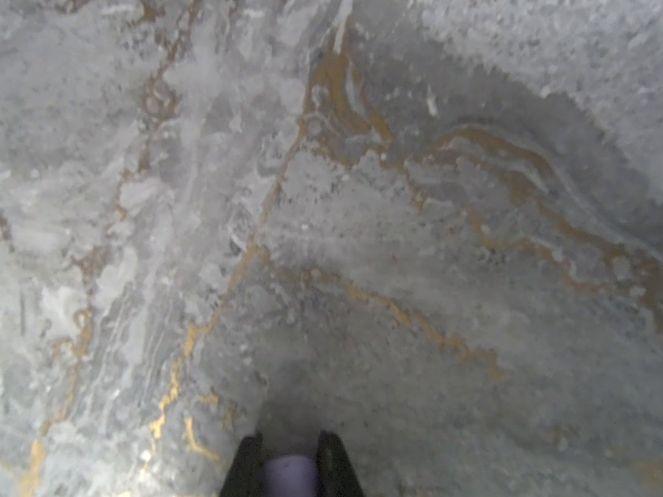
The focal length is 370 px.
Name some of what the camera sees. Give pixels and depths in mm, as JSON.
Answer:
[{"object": "counter", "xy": [467, 209], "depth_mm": 106}, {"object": "lilac earbud", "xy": [290, 482], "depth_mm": 93}]

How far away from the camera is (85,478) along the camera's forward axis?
0.092 metres

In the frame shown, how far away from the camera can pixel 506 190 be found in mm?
107

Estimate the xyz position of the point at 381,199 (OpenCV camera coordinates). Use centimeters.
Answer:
(1.3, -1.3, 10.4)

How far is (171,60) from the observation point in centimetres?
10.0

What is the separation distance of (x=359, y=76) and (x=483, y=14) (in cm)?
3.9

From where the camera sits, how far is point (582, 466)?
106 mm

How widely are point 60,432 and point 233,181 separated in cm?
7.8

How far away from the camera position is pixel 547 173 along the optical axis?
108mm

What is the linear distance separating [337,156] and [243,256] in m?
0.036

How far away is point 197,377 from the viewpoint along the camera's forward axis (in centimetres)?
9.6

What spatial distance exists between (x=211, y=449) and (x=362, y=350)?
0.047 m

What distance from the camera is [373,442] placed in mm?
100

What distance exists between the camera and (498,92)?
4.26 inches

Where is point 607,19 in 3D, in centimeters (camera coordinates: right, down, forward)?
(7.5, -6.0, 11.2)
